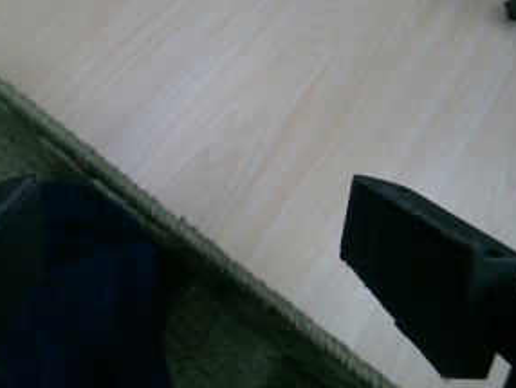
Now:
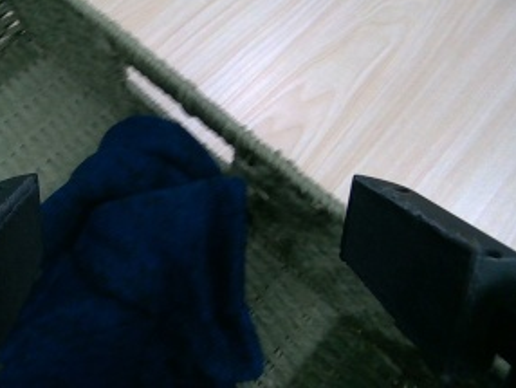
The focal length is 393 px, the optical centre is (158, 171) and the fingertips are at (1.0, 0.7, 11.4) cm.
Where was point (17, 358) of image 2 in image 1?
out of view
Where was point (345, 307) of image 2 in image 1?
[287, 348]
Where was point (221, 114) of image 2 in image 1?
[121, 179]
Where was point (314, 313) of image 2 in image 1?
[258, 355]
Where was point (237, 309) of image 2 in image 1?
[152, 386]
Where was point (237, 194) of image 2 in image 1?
[143, 263]
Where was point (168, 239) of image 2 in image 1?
[72, 321]
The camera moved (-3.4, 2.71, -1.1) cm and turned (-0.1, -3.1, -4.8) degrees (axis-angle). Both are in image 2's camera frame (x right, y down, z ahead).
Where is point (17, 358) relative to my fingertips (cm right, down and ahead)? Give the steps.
In image 1: out of view, so can't triangulate
Estimated depth ≈ 14.1 cm
Right of the camera = (x − centre x) × depth ÷ focal length = (17 − 158) × 14.1 ÷ 393 = -5.1 cm
Down from the camera = (y − centre y) × depth ÷ focal length = (358 − 171) × 14.1 ÷ 393 = 6.7 cm
Offset = (right, down, depth) − fingertips = (-5.1, 6.7, 14.1) − (1.0, 0.7, 11.4) = (-6.1, 6.0, 2.7) cm
Would closing now pinch that exact spot? no
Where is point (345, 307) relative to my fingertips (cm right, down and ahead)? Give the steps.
In image 1: (287, 348)
Lens distortion: small
With the camera's turn undone = (287, 348) rotated by (0.1, 3.1, 4.8) degrees = (295, 362)
Shift in y = 362 − 307 = 55 px
Pixels from centre = 362 − 171 = 191 px
Depth = (focal length × move down − pixels from centre × move ahead) ÷ shift = (393 × 2.71 − 191 × (-1.1)) ÷ 55 = (1065.03 − (-210.1)) ÷ 55 = 1275.13 ÷ 55 = 23.2 cm
Right of the camera = (x − centre x) × depth ÷ focal length = (345 − 158) × 23.2 ÷ 393 = 11.0 cm
Down from the camera = (y − centre y) × depth ÷ focal length = (307 − 171) × 23.2 ÷ 393 = 8.0 cm
Offset = (right, down, depth) − fingertips = (11.0, 8.0, 23.2) − (1.0, 0.7, 11.4) = (10.0, 7.3, 11.8) cm
Would closing now pinch that exact spot? no
